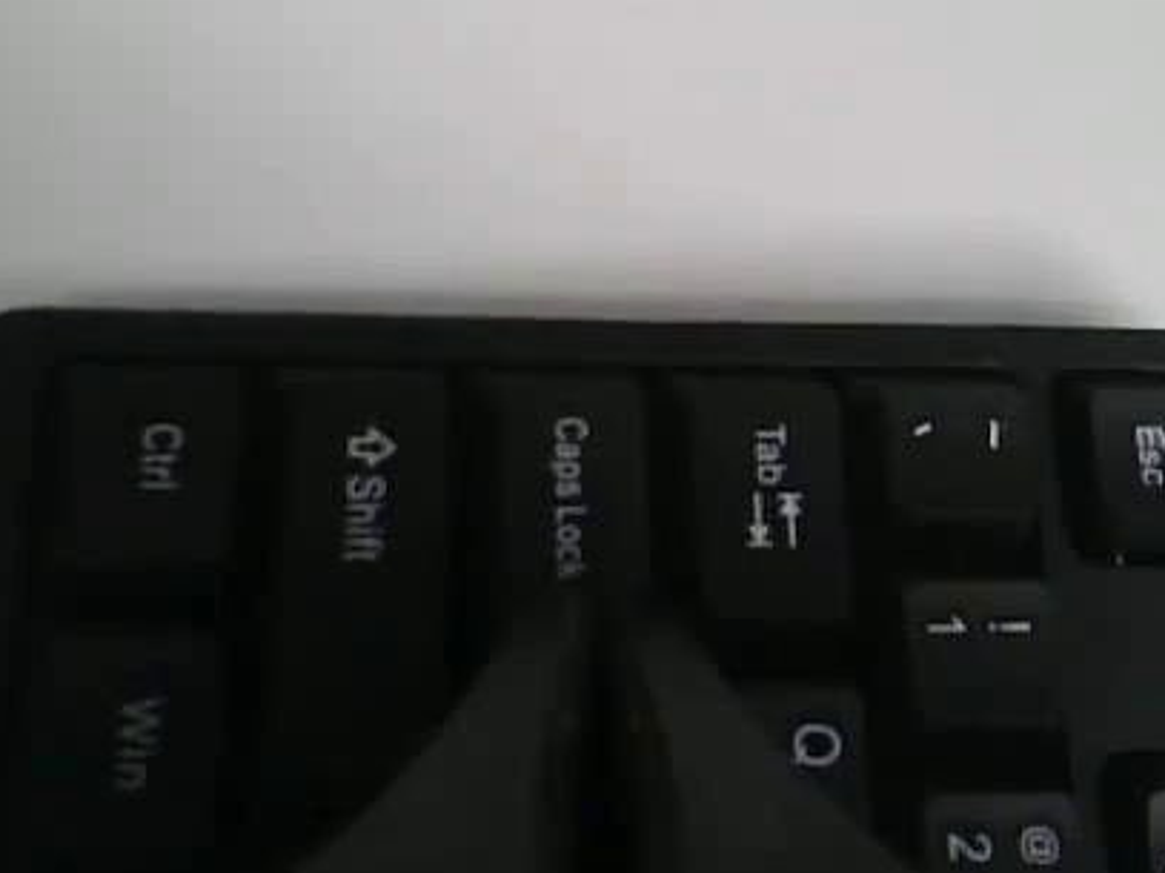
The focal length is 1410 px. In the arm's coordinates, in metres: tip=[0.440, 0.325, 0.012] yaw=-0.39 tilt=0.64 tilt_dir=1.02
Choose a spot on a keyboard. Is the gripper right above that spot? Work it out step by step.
Keyboard: at (353, 496)
Where the gripper would land: (560, 772)
Error right in the image: about -0.023 m
Error up in the image: about 0.023 m
Image right, in the arm's axes = (cos(yaw), sin(yaw)) = (cos(-0.39), sin(-0.39)) = (0.925, -0.380)
Image up, in the arm's axes = (-sin(yaw), cos(yaw)) = (0.380, 0.925)
Move = error right * image right + error up * image up = -0.023 * (0.925, -0.380) + 0.023 * (0.380, 0.925) = (-0.013, 0.030) m
Target = tip + move = (0.440, 0.325) + (-0.013, 0.030) = (0.427, 0.355) m
Length of the move = sqrt((-0.013)^2 + 0.030^2) = 0.033 m
Lined up (within 0.02 m)? 0.033 >= 0.02, so no
